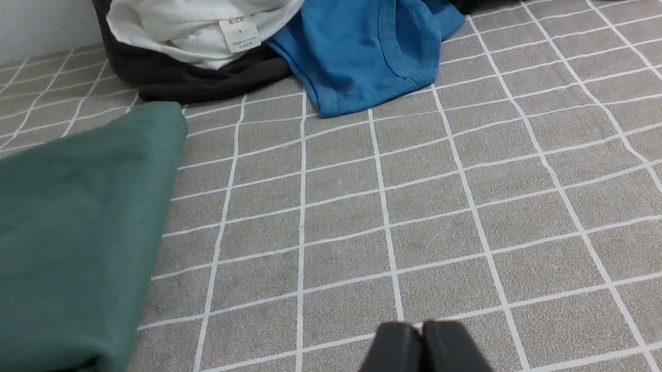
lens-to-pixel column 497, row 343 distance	0.313 m.
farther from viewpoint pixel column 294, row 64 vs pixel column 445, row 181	Pixel column 294, row 64.
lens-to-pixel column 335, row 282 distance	0.376 m.
